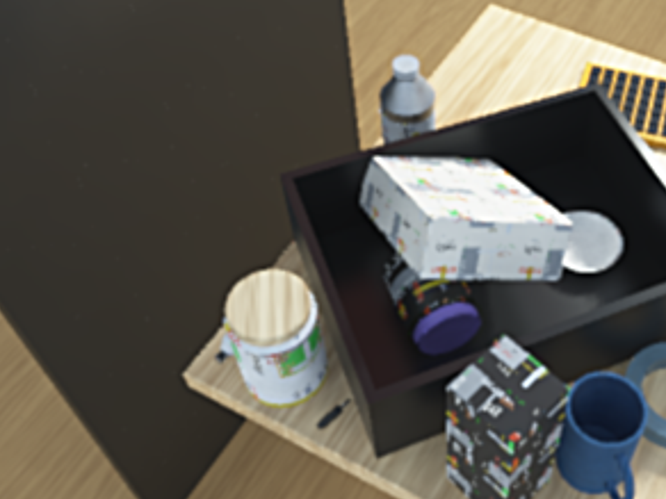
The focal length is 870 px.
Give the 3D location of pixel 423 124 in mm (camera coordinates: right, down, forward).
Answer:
(108, -151, 1043)

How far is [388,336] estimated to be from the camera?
38.50 inches

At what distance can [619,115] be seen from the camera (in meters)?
0.985

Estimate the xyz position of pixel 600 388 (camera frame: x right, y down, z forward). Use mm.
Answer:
(257, 135, 821)

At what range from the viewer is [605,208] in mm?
1051

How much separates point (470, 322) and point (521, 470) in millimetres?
204

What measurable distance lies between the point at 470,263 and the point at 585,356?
162mm

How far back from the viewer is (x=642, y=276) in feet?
3.233

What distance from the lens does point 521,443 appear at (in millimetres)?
698

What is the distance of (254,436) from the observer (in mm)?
1865

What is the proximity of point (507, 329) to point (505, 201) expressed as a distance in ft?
0.509

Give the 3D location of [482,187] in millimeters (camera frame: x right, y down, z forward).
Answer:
(161, -66, 934)

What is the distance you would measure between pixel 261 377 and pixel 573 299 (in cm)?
36.0

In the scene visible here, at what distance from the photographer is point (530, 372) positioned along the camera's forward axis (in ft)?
2.365

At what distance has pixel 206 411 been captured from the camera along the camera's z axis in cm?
171.8

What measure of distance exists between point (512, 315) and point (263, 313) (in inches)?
11.48

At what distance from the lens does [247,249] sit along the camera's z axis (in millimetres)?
1596
